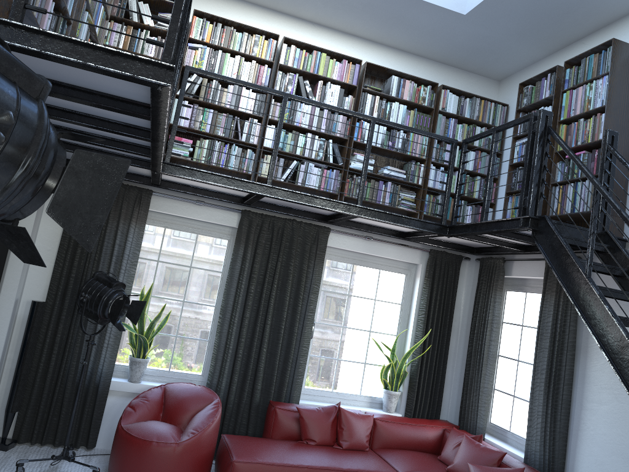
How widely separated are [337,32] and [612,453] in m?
4.63

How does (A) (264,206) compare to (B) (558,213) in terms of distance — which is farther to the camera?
(A) (264,206)

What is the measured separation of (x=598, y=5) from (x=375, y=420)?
14.0 feet

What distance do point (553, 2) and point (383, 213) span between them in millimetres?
2351

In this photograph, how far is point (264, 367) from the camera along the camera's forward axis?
530cm

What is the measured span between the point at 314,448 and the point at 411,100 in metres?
3.58

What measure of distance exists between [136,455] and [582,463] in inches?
135

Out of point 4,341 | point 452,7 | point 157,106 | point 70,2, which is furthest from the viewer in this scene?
point 452,7

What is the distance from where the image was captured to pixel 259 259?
536 centimetres

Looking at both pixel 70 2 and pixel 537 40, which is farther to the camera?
pixel 537 40

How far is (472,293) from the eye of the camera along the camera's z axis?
240 inches

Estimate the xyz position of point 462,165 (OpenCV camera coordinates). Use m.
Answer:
(1.38, -0.46, 5.08)

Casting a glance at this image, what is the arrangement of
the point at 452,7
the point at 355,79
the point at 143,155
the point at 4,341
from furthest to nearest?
the point at 355,79 > the point at 452,7 > the point at 4,341 > the point at 143,155

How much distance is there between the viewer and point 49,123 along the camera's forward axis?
3.34 feet

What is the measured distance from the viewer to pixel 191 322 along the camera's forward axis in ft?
17.6

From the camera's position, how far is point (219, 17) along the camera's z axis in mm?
5268

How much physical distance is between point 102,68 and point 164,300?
3.53 m

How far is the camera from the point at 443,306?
5898 millimetres

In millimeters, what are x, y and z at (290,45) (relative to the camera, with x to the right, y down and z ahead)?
(-250, -1737, 5598)

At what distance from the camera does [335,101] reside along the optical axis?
5570 millimetres

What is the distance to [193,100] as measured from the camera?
16.9 feet

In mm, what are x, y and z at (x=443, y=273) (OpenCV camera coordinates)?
(1408, 645, 5954)

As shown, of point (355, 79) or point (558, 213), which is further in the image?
point (355, 79)
